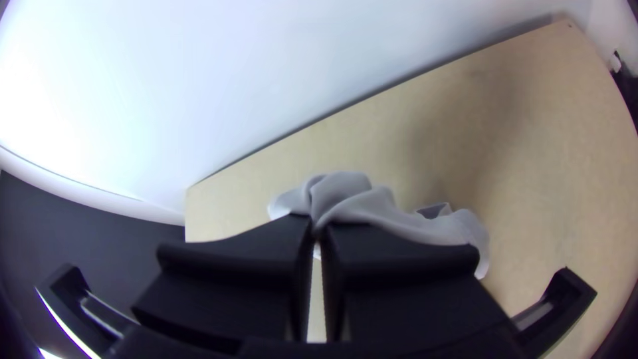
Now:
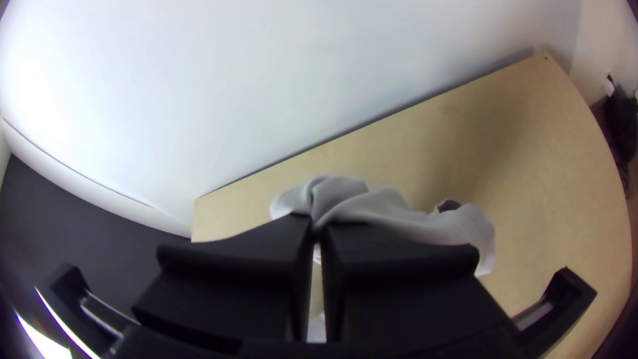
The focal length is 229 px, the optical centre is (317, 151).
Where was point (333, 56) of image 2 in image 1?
[329, 14]
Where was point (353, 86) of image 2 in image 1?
[354, 50]
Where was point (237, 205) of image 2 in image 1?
[228, 194]
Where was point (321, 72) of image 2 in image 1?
[316, 35]
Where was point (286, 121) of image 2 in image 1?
[275, 96]
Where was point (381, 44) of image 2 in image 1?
out of view
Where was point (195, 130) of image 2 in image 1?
[172, 117]
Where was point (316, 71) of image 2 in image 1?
[309, 34]
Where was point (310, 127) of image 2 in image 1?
[304, 102]
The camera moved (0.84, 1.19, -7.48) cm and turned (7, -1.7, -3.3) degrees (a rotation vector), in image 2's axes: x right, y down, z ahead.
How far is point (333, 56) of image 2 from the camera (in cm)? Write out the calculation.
In image 1: (329, 14)
Lens distortion: too large to triangulate
Depth by eye ≈ 37.0 cm
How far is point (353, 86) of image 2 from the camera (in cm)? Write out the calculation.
In image 1: (354, 50)
Lens distortion: too large to triangulate
Depth by eye ≈ 43.1 cm
